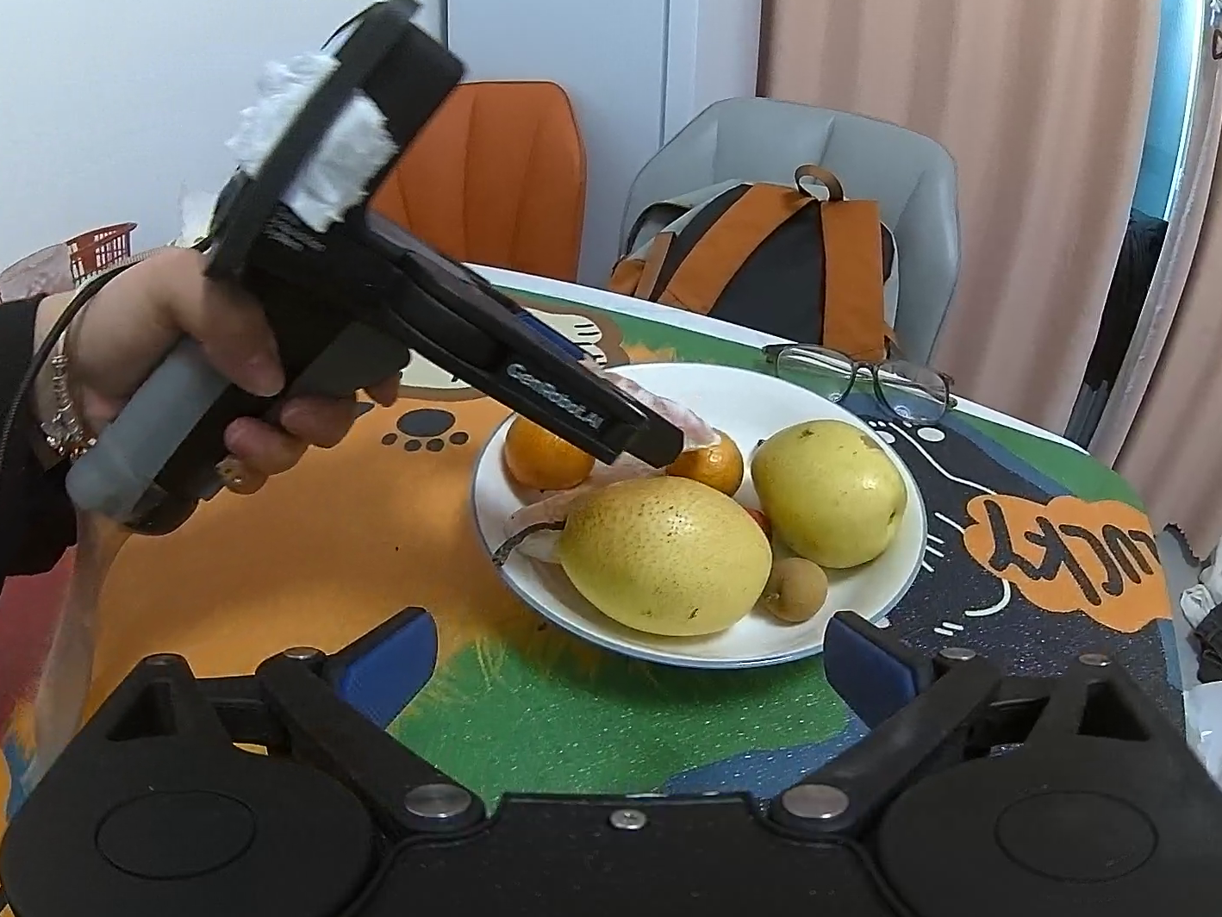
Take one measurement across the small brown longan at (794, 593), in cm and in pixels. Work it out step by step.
True size ≈ 2.7 cm
Endpoints: (786, 622), (804, 558)
Size in the image = √((804 − 786)² + (622 − 558)²) = 66 px
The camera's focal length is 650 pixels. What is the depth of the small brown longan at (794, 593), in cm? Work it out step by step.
Distance from the camera = focal length × true size ÷ size in the image = 650 × 2.7 ÷ 66 = 26.6 cm
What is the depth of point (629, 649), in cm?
20.7
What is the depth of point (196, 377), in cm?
15.8
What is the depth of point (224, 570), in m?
0.27
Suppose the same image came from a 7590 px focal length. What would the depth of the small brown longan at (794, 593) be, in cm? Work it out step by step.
Distance from the camera = focal length × true size ÷ size in the image = 7590 × 2.7 ÷ 66 = 310.5 cm
